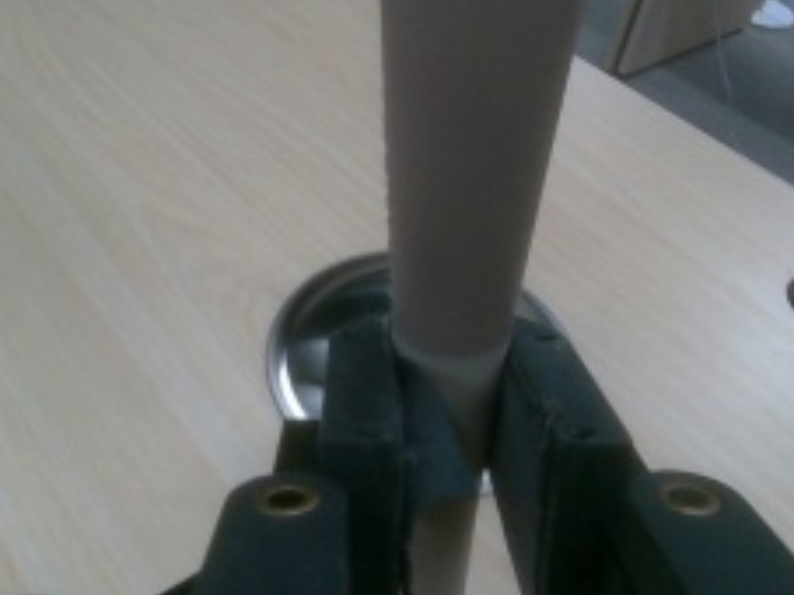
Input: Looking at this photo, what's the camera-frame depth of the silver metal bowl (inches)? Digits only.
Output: 14.6
